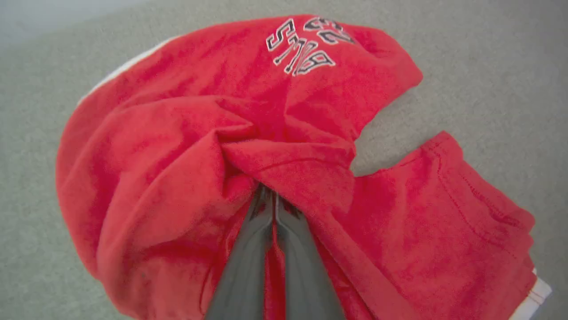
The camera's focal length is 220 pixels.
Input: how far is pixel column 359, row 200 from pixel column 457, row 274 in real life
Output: 7.8 cm
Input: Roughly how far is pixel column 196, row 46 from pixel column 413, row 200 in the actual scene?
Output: 18.4 cm
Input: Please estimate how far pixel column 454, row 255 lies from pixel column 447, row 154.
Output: 6.9 cm
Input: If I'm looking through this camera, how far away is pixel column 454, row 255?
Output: 13.6 cm
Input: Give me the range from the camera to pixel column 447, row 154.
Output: 15.6 cm
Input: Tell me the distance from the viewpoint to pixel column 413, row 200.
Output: 14.3 cm
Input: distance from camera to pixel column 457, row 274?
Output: 13.2 cm
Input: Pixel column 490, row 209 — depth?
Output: 14.9 cm
